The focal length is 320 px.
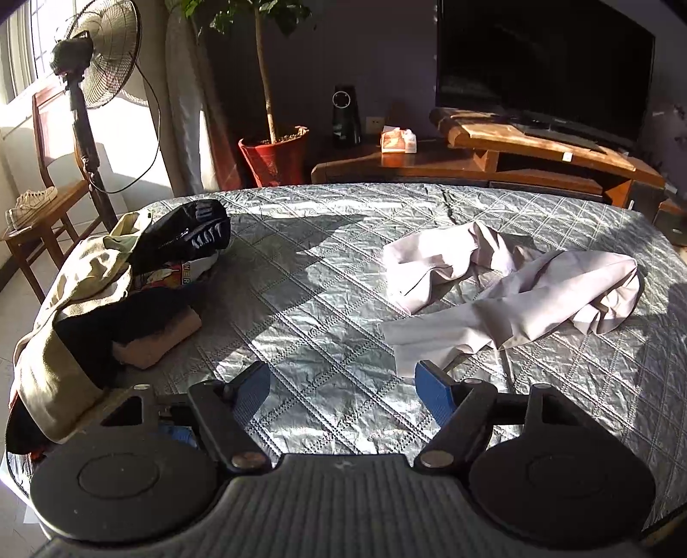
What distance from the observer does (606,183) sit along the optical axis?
102.5 cm

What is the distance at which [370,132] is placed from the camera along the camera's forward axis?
48.37 inches

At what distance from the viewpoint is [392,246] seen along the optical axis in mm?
447

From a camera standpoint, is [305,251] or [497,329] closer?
[497,329]

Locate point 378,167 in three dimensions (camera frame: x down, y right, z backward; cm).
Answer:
(-41.8, 12.2, -102.4)

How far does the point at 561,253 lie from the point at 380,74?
1.061m

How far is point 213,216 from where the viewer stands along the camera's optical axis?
40.8 centimetres

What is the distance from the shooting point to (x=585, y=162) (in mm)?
870

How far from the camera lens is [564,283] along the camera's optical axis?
0.327 meters

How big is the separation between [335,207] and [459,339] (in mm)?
327

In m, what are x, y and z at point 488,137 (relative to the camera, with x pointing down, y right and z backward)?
(-0.503, 0.480, -0.881)

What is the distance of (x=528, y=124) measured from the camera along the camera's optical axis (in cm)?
98.3

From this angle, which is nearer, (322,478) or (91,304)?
(322,478)

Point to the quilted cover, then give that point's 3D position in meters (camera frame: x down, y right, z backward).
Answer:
[301,308], at (0.021, -0.048, -0.375)

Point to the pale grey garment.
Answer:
[511, 296]

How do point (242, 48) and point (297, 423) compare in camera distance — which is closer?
point (297, 423)

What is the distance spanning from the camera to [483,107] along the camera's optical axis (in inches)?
37.32

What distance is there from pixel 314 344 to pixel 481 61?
43.52 inches

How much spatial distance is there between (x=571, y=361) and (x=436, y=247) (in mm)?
237
